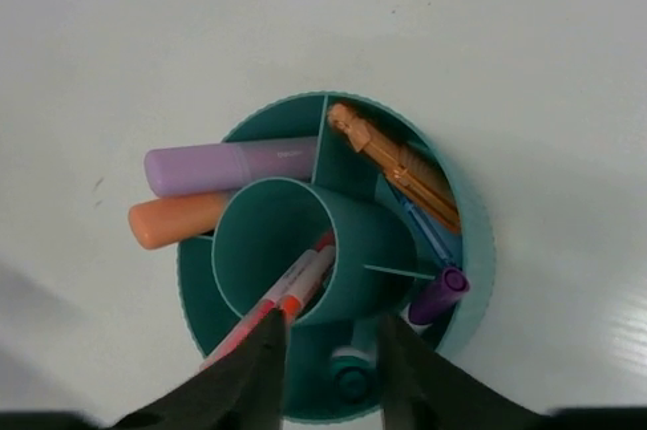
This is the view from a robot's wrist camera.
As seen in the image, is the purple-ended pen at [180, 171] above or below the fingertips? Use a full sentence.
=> In the image, the purple-ended pen at [180, 171] is above the fingertips.
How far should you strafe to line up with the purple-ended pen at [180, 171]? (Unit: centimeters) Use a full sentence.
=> The lateral offset of the purple-ended pen at [180, 171] from the gripper fingertips is 7.0 centimeters left.
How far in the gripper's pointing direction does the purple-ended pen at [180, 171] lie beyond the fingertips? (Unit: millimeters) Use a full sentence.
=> Only counting the approach direction, the purple-ended pen at [180, 171] is forward of the fingertip plane by 101 millimeters.
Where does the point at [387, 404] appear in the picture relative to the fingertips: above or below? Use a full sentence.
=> In the picture, the point at [387, 404] is below the fingertips.
